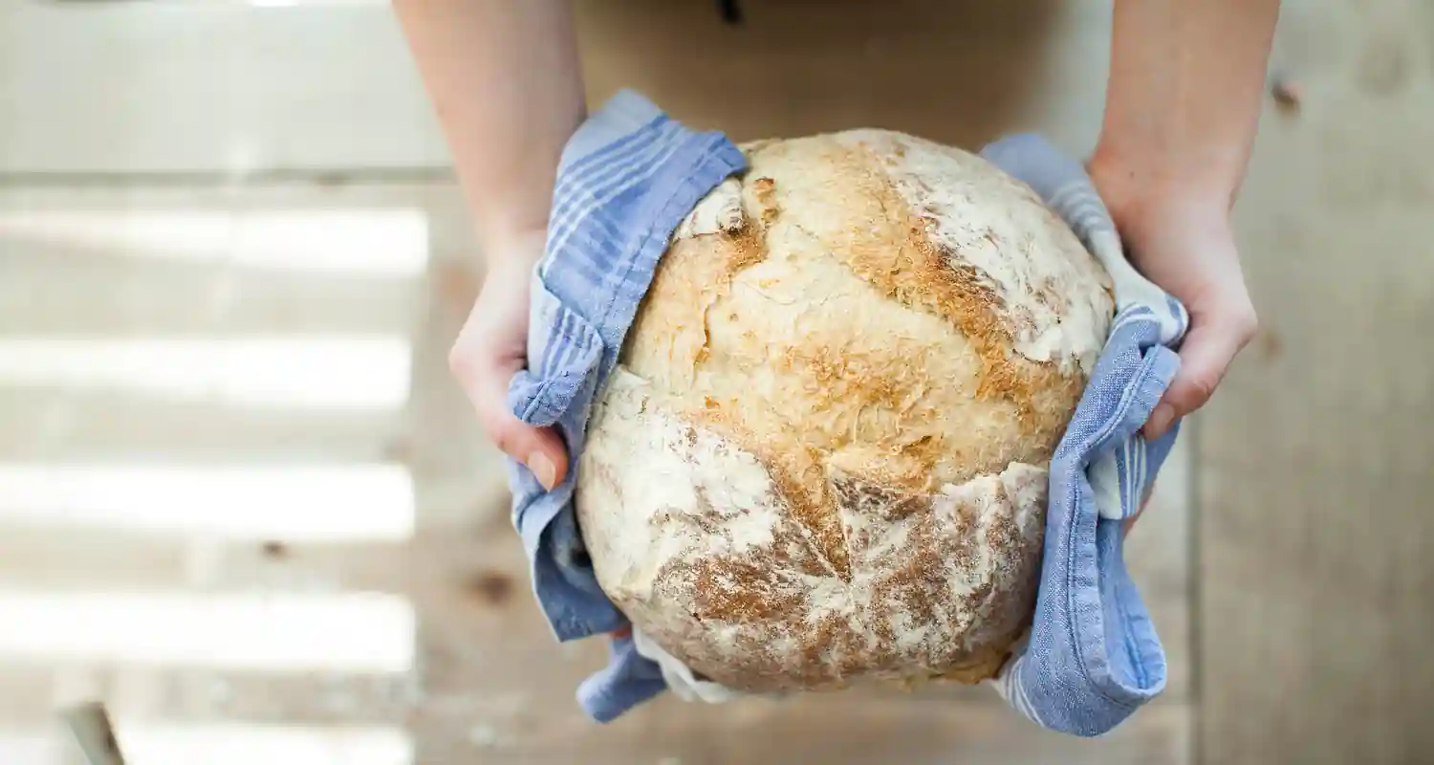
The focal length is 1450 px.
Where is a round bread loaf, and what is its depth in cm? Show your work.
Position in the image: (842, 420)
Edges: (717, 682), (966, 152)
Span in the image = √((966 − 717)² + (682 − 152)²) = 586 px
Real span ≈ 24.5 cm
Depth = focal length × real span ÷ span in the image = 1450 × 24.5 ÷ 586 = 60.6 cm
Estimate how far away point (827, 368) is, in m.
0.592
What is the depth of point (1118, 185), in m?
0.718
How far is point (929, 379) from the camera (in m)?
0.595
